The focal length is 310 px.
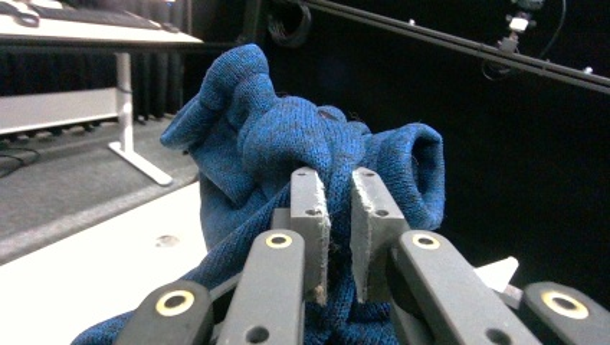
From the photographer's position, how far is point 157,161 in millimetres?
1800

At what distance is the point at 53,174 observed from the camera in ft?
4.85

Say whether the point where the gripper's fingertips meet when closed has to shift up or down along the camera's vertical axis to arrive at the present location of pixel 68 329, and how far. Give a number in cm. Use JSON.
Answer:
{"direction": "down", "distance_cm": 16.2}

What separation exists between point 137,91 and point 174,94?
0.864 ft

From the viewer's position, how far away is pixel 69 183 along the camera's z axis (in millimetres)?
1454

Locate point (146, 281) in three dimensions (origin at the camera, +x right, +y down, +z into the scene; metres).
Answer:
(-0.204, 0.141, 0.400)

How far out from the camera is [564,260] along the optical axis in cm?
113.9

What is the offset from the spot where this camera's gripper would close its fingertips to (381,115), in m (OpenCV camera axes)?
(0.332, -0.252, 1.247)

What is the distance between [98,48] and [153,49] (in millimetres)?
184

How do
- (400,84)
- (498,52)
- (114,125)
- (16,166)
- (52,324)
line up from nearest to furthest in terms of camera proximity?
(52,324) → (498,52) → (400,84) → (16,166) → (114,125)

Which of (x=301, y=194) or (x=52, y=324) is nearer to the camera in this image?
(x=301, y=194)

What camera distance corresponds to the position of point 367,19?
122.1cm

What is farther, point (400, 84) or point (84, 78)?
point (84, 78)

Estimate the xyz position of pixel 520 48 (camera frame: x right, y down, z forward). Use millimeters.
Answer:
(742, -424, 1058)

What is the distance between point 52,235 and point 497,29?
5.854 ft

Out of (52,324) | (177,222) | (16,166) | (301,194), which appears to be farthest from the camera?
(16,166)

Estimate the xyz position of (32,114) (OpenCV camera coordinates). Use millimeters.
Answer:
(-1241, -264, 1413)

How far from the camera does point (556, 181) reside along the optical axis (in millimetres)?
1090

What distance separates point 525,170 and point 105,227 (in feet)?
4.25

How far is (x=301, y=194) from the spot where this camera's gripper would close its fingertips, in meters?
0.03

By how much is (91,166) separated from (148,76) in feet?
2.48

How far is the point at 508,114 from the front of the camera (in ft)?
3.63

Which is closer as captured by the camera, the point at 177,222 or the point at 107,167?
the point at 177,222

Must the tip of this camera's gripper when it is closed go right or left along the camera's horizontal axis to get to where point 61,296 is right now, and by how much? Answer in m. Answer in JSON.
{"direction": "left", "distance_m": 0.291}

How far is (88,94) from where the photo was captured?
1564 millimetres

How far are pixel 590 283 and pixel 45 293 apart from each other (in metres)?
1.56

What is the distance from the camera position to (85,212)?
1326 mm
